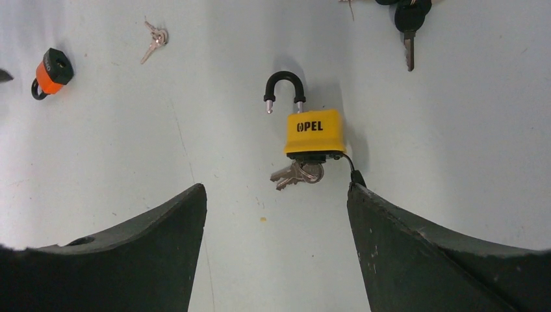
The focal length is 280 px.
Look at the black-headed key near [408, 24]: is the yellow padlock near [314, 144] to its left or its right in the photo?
left
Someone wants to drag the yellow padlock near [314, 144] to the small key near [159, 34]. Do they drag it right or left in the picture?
left
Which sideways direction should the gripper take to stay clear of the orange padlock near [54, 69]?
right
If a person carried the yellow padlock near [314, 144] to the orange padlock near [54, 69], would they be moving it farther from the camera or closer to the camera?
farther
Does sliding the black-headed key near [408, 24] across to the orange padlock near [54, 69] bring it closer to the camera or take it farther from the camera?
farther
